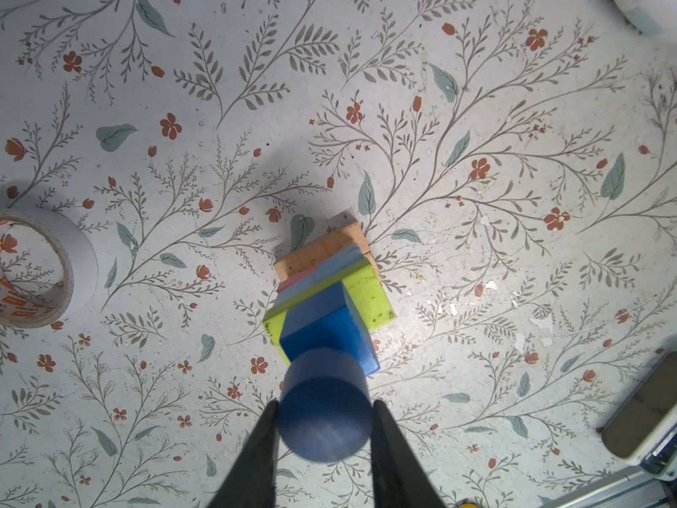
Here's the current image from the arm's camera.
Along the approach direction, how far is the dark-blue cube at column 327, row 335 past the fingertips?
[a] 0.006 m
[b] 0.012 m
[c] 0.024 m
[c]
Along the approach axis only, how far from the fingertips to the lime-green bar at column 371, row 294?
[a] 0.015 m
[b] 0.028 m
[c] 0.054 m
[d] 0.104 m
[c]
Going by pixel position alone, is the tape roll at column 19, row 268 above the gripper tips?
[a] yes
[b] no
[a]
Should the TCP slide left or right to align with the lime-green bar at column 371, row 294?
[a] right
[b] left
[a]
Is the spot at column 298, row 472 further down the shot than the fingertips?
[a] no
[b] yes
[b]
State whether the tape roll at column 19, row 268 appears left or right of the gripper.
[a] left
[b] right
[a]
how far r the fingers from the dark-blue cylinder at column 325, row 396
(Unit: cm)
1.2 cm
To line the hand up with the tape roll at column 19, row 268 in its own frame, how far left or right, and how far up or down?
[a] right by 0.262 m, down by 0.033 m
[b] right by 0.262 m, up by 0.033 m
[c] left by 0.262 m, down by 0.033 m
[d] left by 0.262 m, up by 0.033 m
[c]
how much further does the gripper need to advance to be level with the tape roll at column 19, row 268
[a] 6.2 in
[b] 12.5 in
[a]
